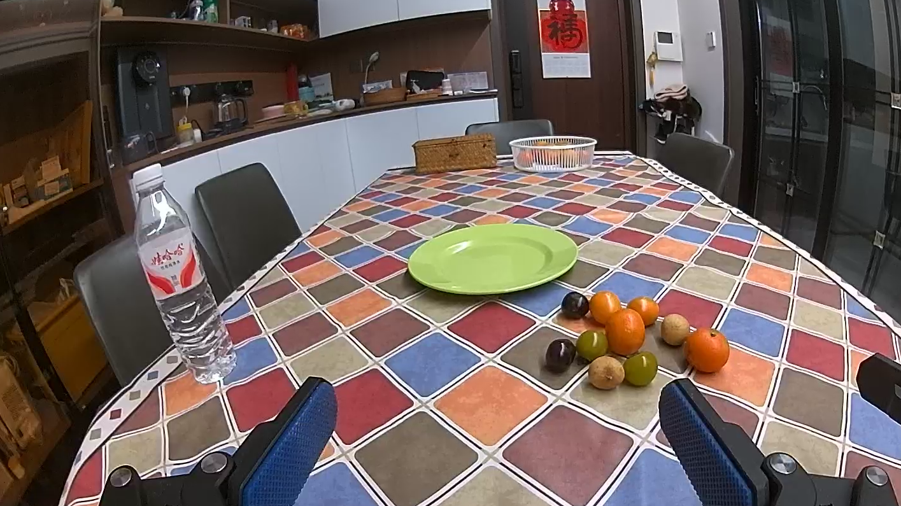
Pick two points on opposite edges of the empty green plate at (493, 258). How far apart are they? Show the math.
Physical size ≈ 21.8 cm
Edges: (408, 266), (578, 253)
Size in the image = √((578 − 408)² + (266 − 253)²) = 170 px
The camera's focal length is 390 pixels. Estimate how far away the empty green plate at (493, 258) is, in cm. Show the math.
Depth = focal length × physical size / size in the image = 390 × 21.8 / 170 = 50.0 cm
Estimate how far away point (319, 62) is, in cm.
212.7
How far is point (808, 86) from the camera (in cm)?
118.3
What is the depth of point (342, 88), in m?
2.216
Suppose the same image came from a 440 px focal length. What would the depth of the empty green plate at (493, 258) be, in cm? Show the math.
Depth = focal length × physical size / size in the image = 440 × 21.8 / 170 = 56.4 cm
